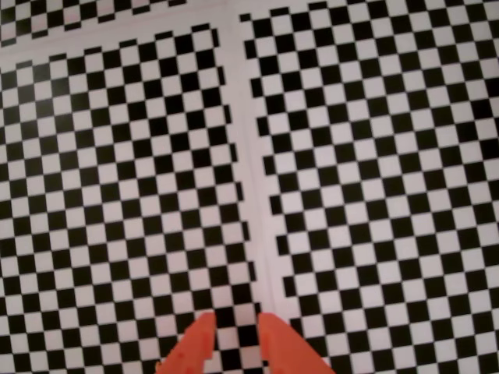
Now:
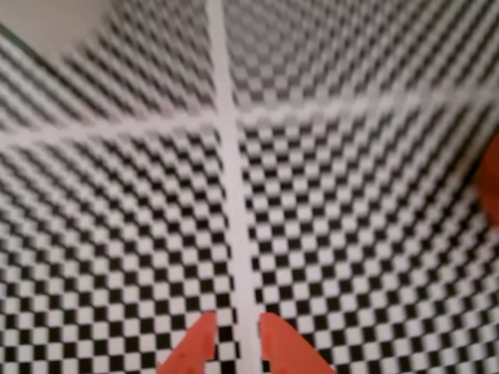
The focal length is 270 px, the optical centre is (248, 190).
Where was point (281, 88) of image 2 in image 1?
out of view
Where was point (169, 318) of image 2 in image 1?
[170, 278]
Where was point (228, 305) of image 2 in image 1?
[243, 260]
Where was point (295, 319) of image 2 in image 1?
[329, 273]
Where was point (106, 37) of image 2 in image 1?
out of view
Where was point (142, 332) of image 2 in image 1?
[138, 295]
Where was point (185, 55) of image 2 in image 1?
out of view
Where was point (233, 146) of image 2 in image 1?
[237, 47]
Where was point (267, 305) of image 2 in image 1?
[292, 258]
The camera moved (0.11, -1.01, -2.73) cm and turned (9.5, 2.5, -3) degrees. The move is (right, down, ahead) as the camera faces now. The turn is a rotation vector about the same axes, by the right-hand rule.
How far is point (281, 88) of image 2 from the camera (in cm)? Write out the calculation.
Match in image 1: out of view, so can't triangulate
Estimated depth ≈ 11.6 cm
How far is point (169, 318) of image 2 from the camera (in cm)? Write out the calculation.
Match in image 1: (170, 278)
Lens distortion: small
With the camera's turn undone = (170, 278) rotated by (-9.5, -2.5, 3) degrees = (145, 328)
Disparity in x = 145 - 169 = -24 px
Pixels from centre = 145 - 248 = -103 px
Depth = (focal length · move right - pixels from centre · move ahead) / disparity = (270 · 0.11 - (-103) · (-2.73)) / (-24) = (29.7 - 281.19) / (-24) = -251.49 / (-24) = 10.5 cm
